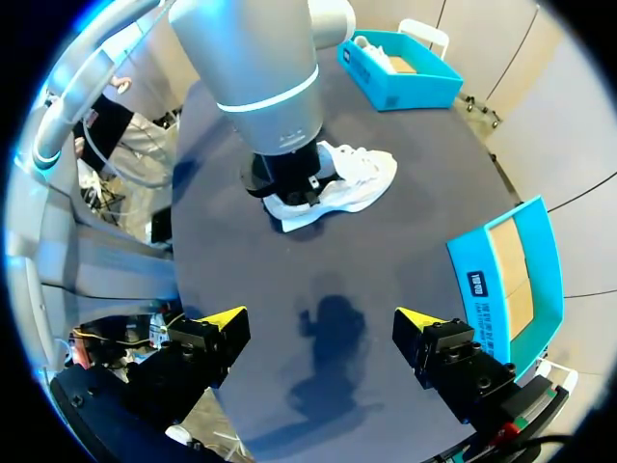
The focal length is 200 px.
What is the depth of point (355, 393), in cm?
34.1
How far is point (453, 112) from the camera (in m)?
0.499
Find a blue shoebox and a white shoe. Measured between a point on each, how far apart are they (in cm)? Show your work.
Blue shoebox: at (434, 87), depth ≈ 40.4 cm
White shoe: at (364, 171), depth ≈ 37.0 cm
Difference across the image ≈ 39.7 cm
Depth difference = 40.4 - 37.0 = 3.4 cm
Straight-line distance = sqrt(difference across the image^2 + depth difference^2) = sqrt(39.7^2 + 3.4^2) = 39.8 cm
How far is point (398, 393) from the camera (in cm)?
33.4
